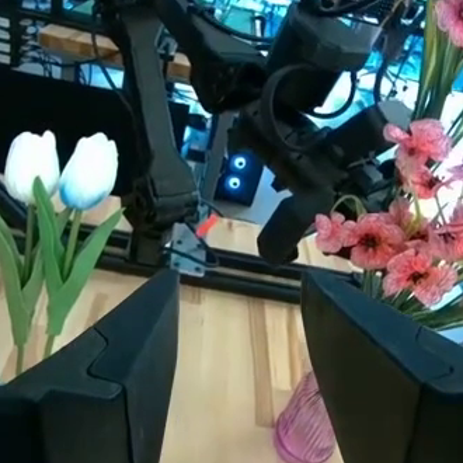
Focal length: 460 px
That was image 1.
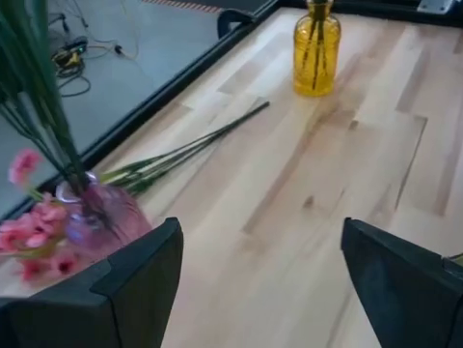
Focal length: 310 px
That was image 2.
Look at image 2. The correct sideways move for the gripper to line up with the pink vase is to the left.
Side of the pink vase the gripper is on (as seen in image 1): left
